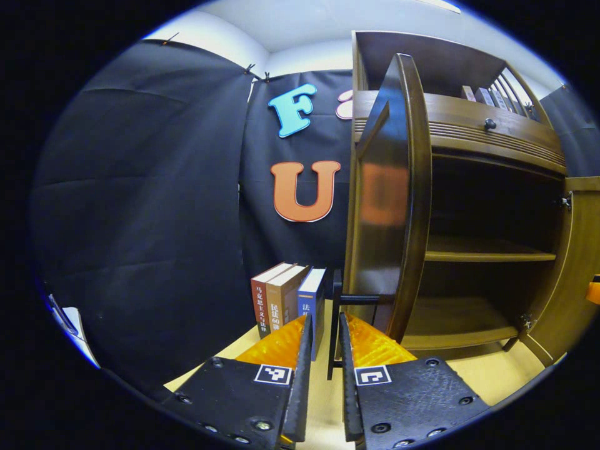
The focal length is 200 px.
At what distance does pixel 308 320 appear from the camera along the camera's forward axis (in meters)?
0.124

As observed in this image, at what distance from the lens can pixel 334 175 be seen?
83.9 centimetres

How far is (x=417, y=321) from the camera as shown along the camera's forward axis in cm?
45.7

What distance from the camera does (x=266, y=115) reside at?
910 millimetres

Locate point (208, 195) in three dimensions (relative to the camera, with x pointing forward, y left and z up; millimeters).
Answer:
(786, 395, 138)

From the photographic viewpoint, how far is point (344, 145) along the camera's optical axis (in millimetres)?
826

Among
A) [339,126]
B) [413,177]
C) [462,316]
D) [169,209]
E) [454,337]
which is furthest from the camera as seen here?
[339,126]

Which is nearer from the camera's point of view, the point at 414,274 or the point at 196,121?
the point at 414,274

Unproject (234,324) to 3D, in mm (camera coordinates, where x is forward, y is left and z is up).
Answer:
(881, 360, -569)

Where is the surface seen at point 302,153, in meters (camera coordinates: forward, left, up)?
(0.884, -0.004, 0.380)

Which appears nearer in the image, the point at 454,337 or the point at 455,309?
the point at 454,337

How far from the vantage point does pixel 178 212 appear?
67.6 cm

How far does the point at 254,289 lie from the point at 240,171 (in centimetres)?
72.2

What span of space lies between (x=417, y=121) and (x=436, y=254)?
0.329 m

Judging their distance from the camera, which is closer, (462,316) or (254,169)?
(462,316)

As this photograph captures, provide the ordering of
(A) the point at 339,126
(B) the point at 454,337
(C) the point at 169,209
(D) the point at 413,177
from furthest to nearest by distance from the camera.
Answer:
1. (A) the point at 339,126
2. (C) the point at 169,209
3. (B) the point at 454,337
4. (D) the point at 413,177

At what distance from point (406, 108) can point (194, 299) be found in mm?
928

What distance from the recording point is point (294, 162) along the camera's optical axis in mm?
894

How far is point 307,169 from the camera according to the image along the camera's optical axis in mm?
886

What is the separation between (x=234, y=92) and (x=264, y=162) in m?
0.488

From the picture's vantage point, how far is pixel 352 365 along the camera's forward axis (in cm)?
6.5

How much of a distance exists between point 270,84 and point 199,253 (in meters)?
1.110

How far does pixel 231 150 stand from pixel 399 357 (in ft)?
3.255
